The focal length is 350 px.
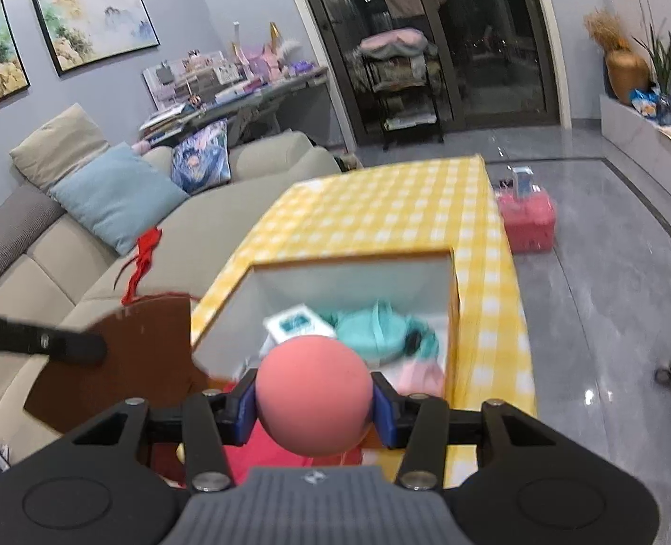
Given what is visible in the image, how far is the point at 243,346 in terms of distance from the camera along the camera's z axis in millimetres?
487

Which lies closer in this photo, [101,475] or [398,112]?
[101,475]

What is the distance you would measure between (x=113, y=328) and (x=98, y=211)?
1.168 meters

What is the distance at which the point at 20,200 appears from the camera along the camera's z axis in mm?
915

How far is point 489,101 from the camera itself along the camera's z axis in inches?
90.87

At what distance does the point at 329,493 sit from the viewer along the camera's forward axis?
0.174 ft

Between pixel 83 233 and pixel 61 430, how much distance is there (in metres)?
1.210

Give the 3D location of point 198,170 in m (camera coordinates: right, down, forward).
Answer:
(-0.575, -0.444, 1.387)

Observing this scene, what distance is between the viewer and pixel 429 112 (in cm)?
238.5

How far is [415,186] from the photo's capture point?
845 millimetres

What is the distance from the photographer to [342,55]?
231.8 centimetres

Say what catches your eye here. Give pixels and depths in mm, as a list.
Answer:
- orange box (452,308): 339 mm
- pink ball (313,395): 120 mm

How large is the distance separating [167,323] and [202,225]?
3.063ft

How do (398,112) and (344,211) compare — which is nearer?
(344,211)

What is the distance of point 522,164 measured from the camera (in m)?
1.728

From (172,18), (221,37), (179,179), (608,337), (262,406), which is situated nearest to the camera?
(262,406)

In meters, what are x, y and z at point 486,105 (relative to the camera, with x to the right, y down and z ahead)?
(1.165, -1.299, 2.336)

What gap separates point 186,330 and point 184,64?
2.194 m
